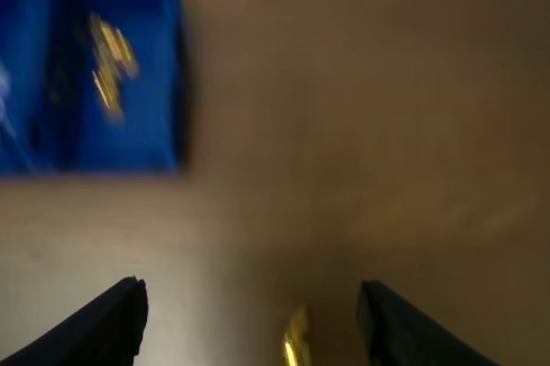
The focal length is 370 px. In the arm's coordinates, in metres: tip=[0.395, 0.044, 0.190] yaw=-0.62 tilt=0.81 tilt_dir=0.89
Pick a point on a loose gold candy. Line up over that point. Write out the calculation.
Loose gold candy: at (294, 339)
Going straight down, the gripper lands at: (239, 284)
Gap right in the image ~ 0.042 m
Gap up in the image ~ -0.038 m
Image right, in the arm's axes = (cos(yaw), sin(yaw)) = (cos(-0.62), sin(-0.62)) = (0.814, -0.581)
Image up, in the arm's axes = (-sin(yaw), cos(yaw)) = (0.581, 0.814)
Move = gap right * image right + gap up * image up = 0.042 * (0.814, -0.581) + (-0.038) * (0.581, 0.814) = (0.012, -0.055) m
New position = tip + move = (0.395, 0.044) + (0.012, -0.055) = (0.407, -0.011) m
Length of the move = sqrt(0.012**2 + (-0.055)**2) = 0.056 m
Already lined up (within 0.02 m)? 0.056 >= 0.02, so no
